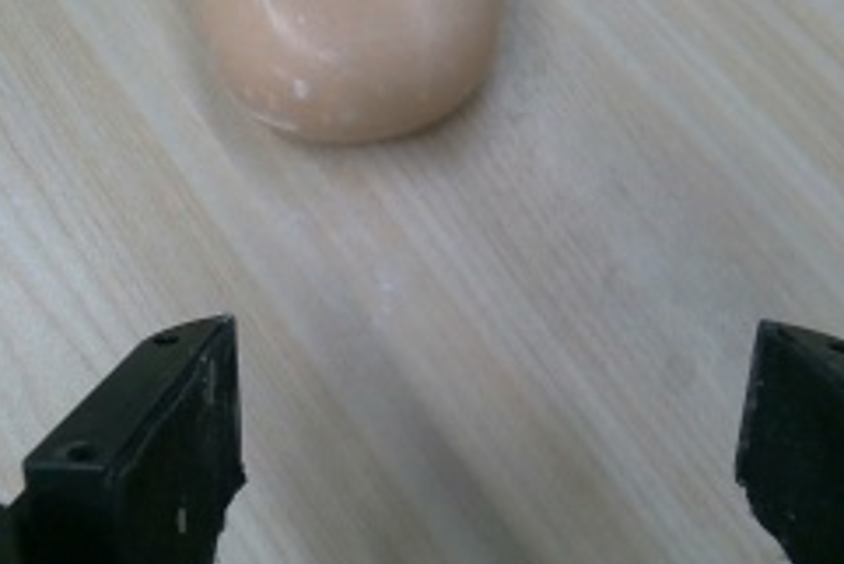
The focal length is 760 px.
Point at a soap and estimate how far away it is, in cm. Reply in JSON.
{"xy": [341, 1], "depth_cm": 12.3}
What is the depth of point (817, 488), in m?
0.081
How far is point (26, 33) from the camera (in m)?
0.150
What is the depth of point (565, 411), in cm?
13.9
